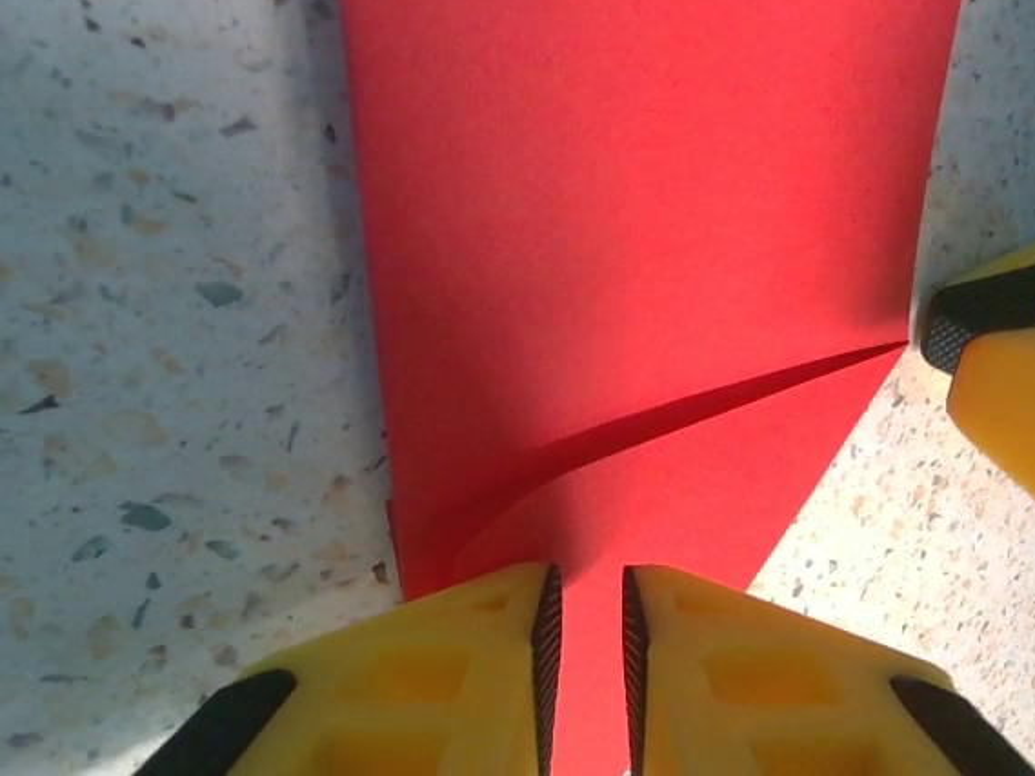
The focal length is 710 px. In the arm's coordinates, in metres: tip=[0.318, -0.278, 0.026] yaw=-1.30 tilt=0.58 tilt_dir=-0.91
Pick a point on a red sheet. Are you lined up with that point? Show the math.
Red sheet: pixel (644, 122)
Where the gripper would land: (551, 557)
Gap right in the image ~ 0.015 m
Gap up in the image ~ 0.060 m
Image right, in the arm's axes = (cos(yaw), sin(yaw)) = (cos(-1.30), sin(-1.30)) = (0.267, -0.964)
Image up, in the arm's axes = (-sin(yaw), cos(yaw)) = (0.964, 0.267)
Move = gap right * image right + gap up * image up = 0.015 * (0.267, -0.964) + 0.060 * (0.964, 0.267) = (0.062, 0.002) m
New position = tip + move = (0.318, -0.278) + (0.062, 0.002) = (0.380, -0.276) m
Distance to move = sqrt(0.062**2 + 0.002**2) = 0.062 m
Lined up (within 0.02 m)? 0.062 >= 0.02, so no
